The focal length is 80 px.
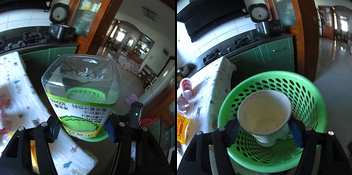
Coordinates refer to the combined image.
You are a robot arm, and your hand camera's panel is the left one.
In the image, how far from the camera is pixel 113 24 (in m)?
3.837

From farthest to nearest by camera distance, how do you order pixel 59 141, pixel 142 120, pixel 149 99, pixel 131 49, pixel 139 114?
pixel 131 49
pixel 149 99
pixel 142 120
pixel 59 141
pixel 139 114

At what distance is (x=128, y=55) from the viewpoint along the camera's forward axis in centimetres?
402.5

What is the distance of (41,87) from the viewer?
3.199 feet

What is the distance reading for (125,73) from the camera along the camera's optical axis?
3022mm

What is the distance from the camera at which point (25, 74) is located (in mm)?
315

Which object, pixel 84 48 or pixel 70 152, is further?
pixel 84 48

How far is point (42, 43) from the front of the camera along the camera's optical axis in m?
0.642

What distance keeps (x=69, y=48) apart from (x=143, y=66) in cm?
377.6

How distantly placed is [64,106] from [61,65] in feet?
0.127

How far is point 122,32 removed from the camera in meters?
3.949

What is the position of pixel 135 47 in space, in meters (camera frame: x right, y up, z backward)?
(2.737, 2.214, -3.716)

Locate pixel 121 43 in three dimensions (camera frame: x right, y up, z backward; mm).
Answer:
(2125, 2650, -4271)

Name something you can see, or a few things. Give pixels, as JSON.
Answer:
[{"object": "clear plastic juice bottle", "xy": [82, 91]}]

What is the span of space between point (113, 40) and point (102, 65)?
222.46 inches

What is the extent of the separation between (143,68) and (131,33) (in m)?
2.194

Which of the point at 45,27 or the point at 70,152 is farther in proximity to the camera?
the point at 45,27

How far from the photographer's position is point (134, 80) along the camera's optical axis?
9.712 ft
